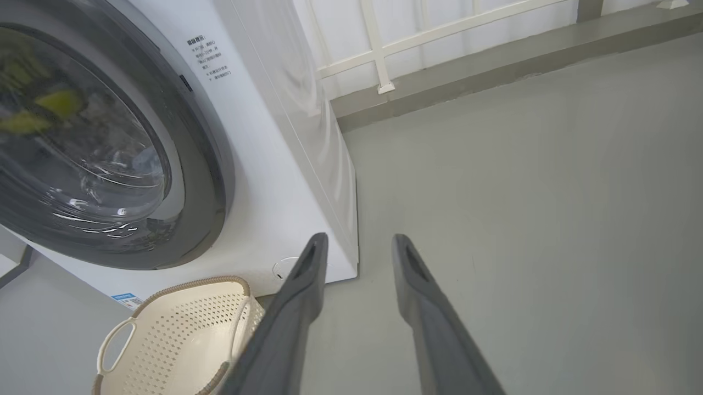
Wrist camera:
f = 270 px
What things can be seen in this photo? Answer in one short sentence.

A front-loading washing machine, a basket, a railing, a grey floor and two gripper fingers are in view.

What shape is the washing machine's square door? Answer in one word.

Round

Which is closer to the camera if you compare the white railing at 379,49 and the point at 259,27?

the point at 259,27

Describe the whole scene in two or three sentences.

A white front-loading washing machine with a dark-rimmed round door stands on a smooth grey floor, with something yellow visible through the glass. A cream basket with holes and handles sits in front of it, and a pale railing runs along a low ledge at the top. Two grey gripper fingers reach in from the bottom edge.

